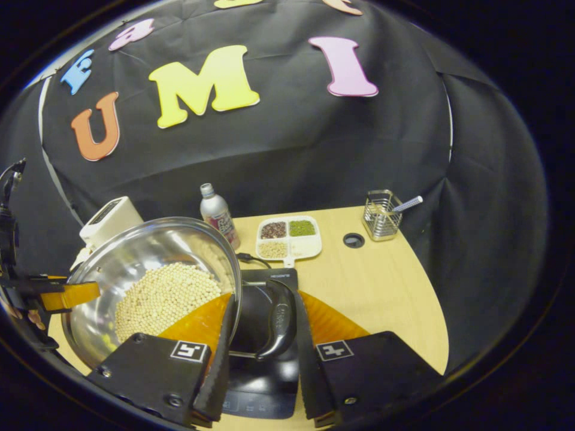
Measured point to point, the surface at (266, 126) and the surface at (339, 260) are 490 millimeters apart.
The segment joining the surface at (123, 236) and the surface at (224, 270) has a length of 195 millimeters.
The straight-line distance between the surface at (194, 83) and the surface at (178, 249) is 596 millimeters.
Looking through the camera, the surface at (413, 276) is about 340 millimeters away.
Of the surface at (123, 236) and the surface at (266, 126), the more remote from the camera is the surface at (266, 126).
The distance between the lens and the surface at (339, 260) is 417 millimeters.
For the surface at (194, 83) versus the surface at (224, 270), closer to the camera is the surface at (224, 270).
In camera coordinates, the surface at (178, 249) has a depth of 241 millimeters.
